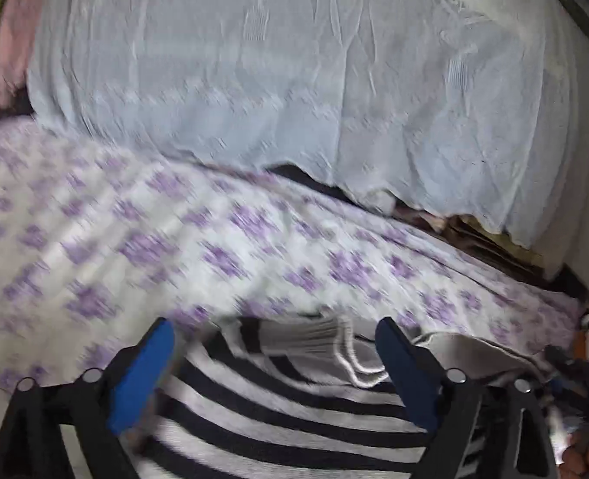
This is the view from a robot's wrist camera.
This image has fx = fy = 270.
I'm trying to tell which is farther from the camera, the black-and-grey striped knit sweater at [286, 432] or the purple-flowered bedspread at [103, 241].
the purple-flowered bedspread

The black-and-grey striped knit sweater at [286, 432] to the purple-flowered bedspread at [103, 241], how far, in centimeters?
roughly 27.2 cm

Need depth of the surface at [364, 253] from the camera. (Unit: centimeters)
roughly 40.8 cm

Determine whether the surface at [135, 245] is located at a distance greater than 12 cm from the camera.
yes

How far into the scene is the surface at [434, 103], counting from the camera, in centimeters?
roughly 45.9 cm

